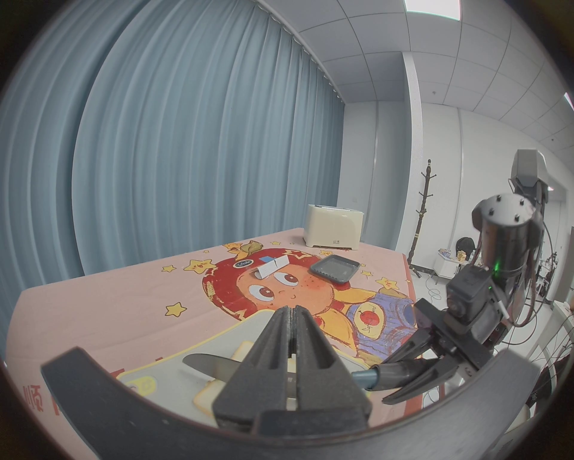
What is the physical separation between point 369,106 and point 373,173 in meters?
1.282

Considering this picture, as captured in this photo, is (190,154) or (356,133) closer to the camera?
(190,154)

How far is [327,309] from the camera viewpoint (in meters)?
0.269

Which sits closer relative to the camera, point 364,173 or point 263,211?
point 263,211

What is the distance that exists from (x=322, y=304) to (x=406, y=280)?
300mm

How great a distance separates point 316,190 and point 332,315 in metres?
2.000

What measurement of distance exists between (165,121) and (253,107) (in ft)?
2.268

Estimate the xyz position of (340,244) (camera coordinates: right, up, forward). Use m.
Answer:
(0.217, -0.061, 0.606)

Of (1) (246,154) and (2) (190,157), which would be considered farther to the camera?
(1) (246,154)

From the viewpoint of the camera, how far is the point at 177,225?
816 mm

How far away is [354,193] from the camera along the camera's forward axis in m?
2.613

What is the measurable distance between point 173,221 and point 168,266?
60.2 centimetres

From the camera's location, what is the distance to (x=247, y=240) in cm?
61.0

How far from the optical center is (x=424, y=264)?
1990 mm

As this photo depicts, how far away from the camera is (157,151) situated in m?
0.611

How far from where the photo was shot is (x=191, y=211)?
866 millimetres

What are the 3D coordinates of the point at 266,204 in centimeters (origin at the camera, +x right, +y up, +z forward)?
(-18.5, 23.0, 140.7)

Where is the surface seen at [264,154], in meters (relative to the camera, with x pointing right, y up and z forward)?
(-0.189, 0.630, 1.234)

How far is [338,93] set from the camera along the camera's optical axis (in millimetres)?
2080

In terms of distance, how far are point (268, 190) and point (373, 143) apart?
7.200ft

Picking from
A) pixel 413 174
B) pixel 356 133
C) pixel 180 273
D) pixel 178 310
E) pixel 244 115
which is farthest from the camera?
pixel 356 133

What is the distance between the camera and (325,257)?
1.586 feet

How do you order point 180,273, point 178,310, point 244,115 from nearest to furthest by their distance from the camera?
point 178,310
point 180,273
point 244,115
